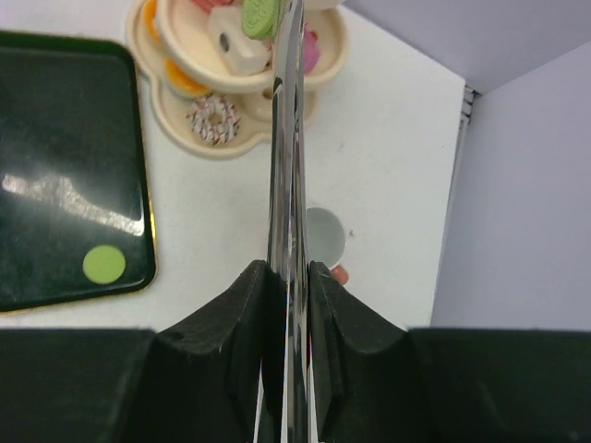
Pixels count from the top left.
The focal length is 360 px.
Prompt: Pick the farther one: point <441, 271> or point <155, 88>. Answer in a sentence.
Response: Point <441, 271> is further.

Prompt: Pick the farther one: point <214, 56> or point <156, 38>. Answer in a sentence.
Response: Point <156, 38> is further.

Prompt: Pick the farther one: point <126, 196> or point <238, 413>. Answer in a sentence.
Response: Point <126, 196> is further.

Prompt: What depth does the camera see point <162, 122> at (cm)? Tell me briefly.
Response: 46.6 centimetres or so.

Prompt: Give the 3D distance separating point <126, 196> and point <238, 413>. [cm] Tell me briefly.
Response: Roughly 43.6 centimetres in a straight line.

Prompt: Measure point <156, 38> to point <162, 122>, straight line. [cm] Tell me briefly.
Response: ~10.6 centimetres

